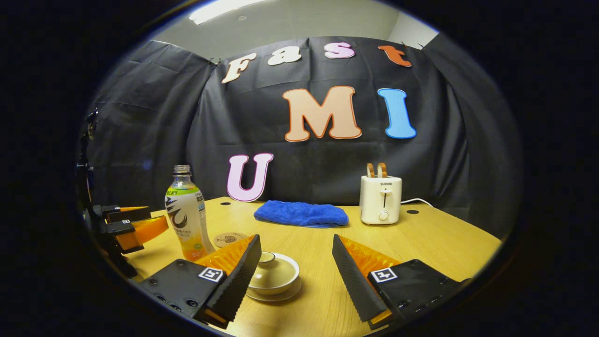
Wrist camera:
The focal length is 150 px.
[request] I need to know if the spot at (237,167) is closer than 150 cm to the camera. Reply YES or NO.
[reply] YES.
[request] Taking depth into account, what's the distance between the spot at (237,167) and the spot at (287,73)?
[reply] About 71.1 cm apart.
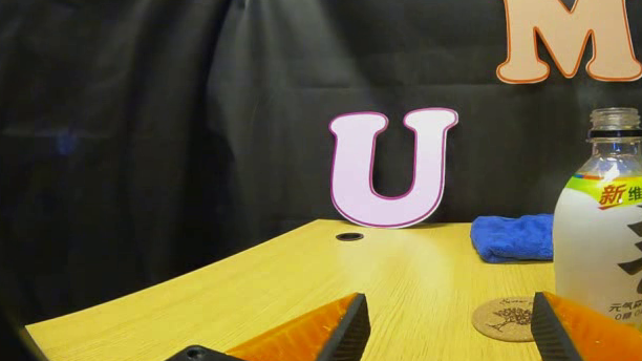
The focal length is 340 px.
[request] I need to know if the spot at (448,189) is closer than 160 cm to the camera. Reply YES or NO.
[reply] YES.
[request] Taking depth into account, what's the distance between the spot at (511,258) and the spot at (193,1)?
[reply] About 94.9 cm apart.
